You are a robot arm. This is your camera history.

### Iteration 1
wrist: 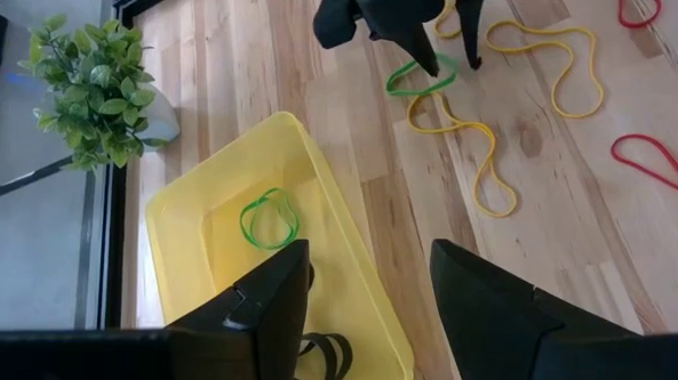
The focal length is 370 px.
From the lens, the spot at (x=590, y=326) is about 5.9 cm away.

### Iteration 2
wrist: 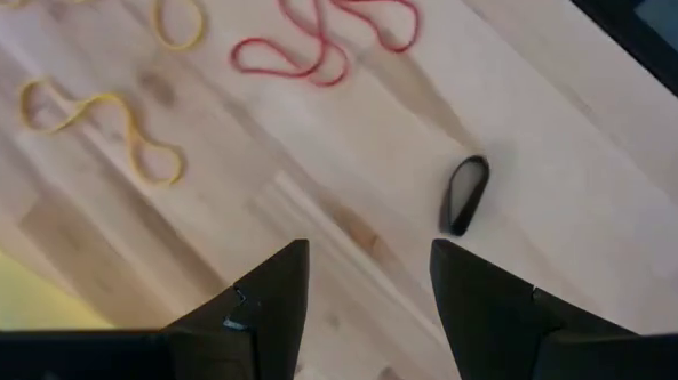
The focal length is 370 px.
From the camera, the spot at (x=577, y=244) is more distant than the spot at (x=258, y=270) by 17.3 cm.
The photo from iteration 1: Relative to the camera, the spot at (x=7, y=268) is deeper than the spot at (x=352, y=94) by 167.6 cm.

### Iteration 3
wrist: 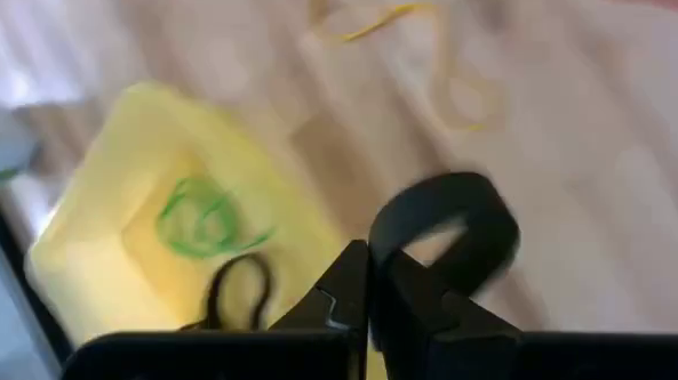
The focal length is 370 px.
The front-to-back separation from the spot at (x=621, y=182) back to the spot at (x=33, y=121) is 16.0 cm.

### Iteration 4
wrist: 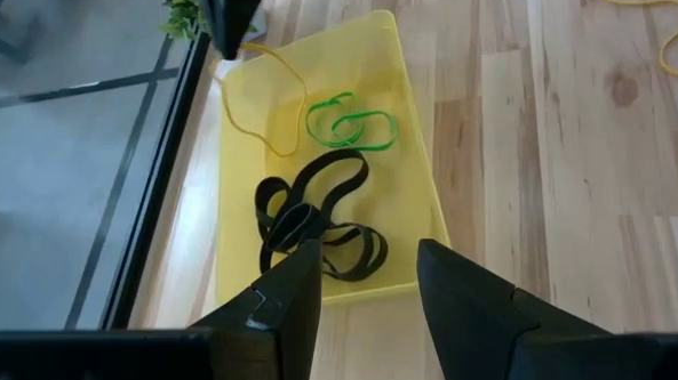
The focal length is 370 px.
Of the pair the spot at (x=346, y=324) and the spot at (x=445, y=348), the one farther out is the spot at (x=346, y=324).
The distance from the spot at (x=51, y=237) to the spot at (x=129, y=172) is 57.0 cm.
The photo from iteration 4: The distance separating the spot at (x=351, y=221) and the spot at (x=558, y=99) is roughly 21.1 cm.

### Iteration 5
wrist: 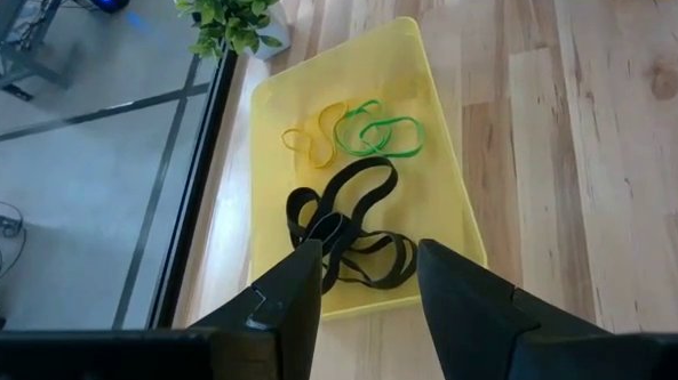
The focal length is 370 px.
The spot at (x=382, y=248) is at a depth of 33.3 cm.
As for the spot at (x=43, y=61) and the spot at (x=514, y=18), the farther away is the spot at (x=43, y=61).

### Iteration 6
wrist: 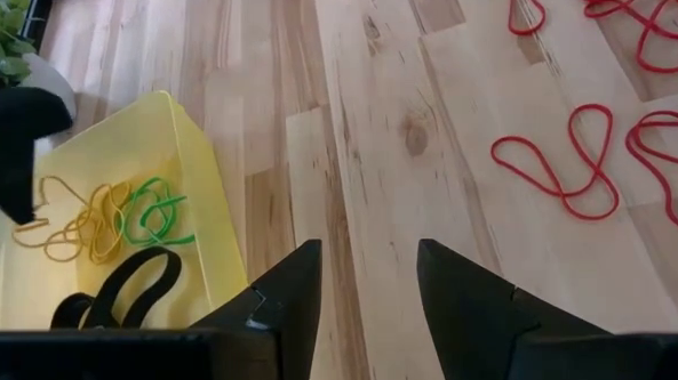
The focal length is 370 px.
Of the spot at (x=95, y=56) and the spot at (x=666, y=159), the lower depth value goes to the spot at (x=666, y=159).
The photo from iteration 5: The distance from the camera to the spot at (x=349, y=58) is 38.5 cm.
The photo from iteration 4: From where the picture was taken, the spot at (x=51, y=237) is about 196.5 cm away.
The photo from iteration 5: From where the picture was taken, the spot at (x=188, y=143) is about 203.3 cm away.
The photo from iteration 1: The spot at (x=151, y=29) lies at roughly 57.7 cm from the camera.
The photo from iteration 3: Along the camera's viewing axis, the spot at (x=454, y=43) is 22.0 cm out.
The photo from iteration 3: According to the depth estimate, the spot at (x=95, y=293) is 30.2 cm from the camera.
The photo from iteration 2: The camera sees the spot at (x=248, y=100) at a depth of 27.4 cm.
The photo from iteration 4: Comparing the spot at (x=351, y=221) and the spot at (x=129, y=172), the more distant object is the spot at (x=129, y=172).
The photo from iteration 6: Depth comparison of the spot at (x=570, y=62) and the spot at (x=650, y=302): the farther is the spot at (x=570, y=62).
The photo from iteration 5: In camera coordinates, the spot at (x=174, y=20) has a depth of 262.9 cm.
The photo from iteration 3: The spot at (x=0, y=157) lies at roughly 31.1 cm from the camera.
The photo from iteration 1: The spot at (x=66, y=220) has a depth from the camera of 198.6 cm.
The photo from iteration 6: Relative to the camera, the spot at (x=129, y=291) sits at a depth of 32.3 cm.
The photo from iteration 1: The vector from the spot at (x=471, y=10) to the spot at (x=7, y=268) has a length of 271.3 cm.
